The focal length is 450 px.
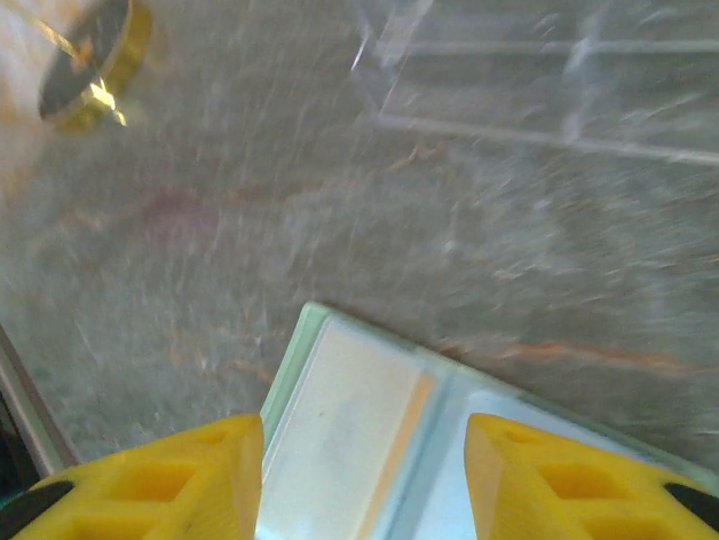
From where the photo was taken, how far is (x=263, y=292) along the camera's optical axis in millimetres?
238

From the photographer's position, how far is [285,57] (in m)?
0.294

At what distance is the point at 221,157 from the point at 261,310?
12.1cm

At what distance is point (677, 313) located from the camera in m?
0.139

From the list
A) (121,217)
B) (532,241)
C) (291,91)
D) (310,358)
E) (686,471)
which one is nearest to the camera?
(686,471)

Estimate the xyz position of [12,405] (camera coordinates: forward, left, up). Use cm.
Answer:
(33.8, 26.2, -10.2)

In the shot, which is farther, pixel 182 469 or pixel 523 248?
pixel 523 248

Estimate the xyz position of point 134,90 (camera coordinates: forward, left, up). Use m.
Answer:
(0.403, 0.204, 0.163)

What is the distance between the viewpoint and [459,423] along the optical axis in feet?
0.518

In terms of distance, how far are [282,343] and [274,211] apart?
7.7 cm

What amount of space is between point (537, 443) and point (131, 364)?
26.9 cm

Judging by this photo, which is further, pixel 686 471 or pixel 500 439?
pixel 686 471

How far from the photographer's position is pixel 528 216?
174 mm

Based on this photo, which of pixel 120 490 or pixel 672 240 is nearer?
pixel 120 490

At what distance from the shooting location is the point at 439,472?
15.9 centimetres

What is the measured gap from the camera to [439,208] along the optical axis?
0.197 metres

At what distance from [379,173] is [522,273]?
0.289 ft

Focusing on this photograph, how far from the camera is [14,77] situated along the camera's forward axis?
0.504m

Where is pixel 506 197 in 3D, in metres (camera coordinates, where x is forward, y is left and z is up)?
(0.182, -0.060, 0.030)

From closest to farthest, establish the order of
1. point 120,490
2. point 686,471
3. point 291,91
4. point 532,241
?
point 120,490, point 686,471, point 532,241, point 291,91

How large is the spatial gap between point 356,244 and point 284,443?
95 millimetres

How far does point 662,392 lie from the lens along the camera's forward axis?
0.135 m

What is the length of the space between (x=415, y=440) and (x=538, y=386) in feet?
0.161
